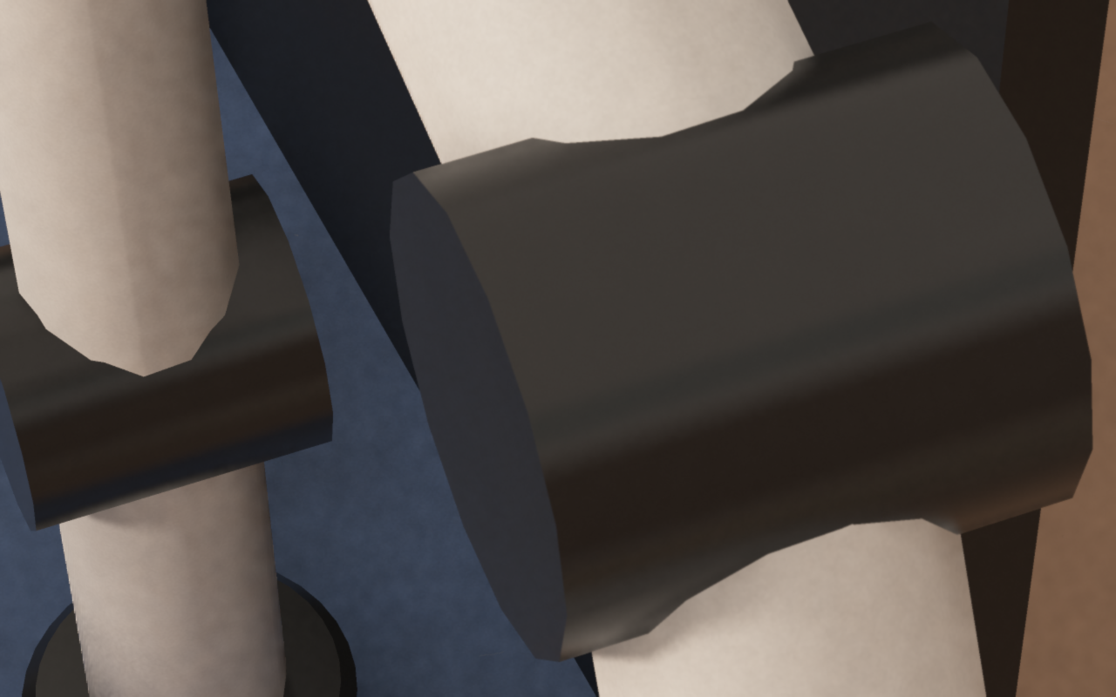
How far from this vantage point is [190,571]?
994 millimetres

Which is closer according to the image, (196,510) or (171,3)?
(171,3)

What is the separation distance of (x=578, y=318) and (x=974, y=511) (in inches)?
2.47

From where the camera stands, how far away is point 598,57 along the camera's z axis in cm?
52.7

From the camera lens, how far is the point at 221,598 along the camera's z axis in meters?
1.009

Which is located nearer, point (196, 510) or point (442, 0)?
point (442, 0)

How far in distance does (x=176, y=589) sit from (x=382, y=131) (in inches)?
6.59

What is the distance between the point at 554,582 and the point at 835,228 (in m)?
0.055

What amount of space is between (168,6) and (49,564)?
0.312 metres

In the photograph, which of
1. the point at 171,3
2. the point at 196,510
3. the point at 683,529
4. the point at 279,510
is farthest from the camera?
the point at 279,510

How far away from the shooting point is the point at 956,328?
1.689 feet

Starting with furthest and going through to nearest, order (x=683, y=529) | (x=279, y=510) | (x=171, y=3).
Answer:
1. (x=279, y=510)
2. (x=171, y=3)
3. (x=683, y=529)

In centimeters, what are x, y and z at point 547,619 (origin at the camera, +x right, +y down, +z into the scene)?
(-0.1, 3.4, 52.6)

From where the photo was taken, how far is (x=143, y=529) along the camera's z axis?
97.8 cm

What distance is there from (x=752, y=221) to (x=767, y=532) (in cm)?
3.9

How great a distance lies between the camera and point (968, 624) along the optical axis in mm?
540

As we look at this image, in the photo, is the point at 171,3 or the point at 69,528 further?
the point at 69,528

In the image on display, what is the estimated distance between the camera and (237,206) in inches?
37.47

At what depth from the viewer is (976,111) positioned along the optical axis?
0.523 metres

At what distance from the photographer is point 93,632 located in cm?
102.6

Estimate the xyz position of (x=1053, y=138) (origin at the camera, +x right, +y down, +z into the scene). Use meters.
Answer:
(0.086, -0.036, 0.727)

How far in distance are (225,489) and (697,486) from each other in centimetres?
47.9

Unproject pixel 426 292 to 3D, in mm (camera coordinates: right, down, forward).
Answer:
(-17, -7, 540)
